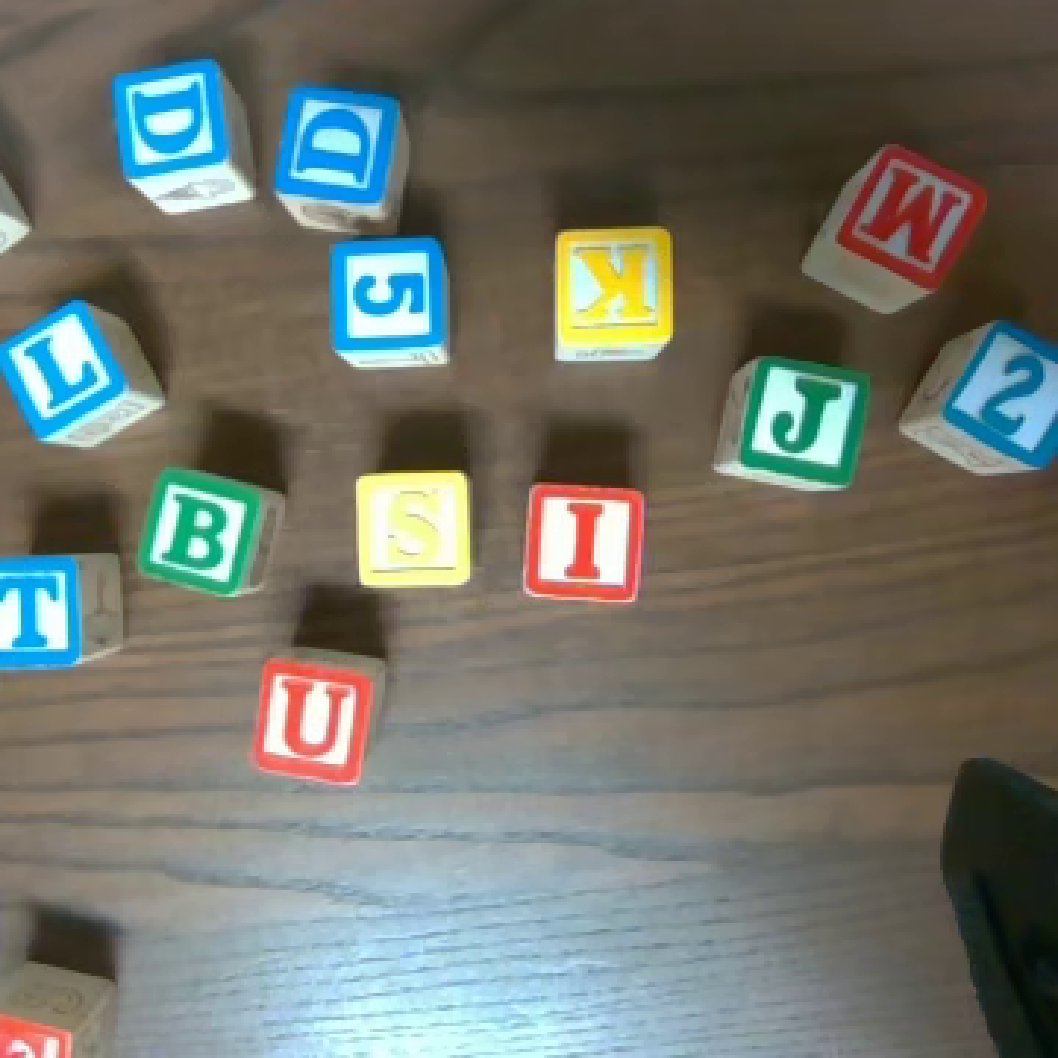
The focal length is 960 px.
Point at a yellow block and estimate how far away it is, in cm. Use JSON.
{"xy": [409, 504], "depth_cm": 25.6}
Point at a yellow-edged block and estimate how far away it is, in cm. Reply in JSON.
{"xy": [612, 260], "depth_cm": 25.1}
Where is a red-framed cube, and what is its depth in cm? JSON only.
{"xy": [586, 518], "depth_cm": 25.2}
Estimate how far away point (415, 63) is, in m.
0.287
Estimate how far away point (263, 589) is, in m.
0.291
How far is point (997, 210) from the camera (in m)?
0.272
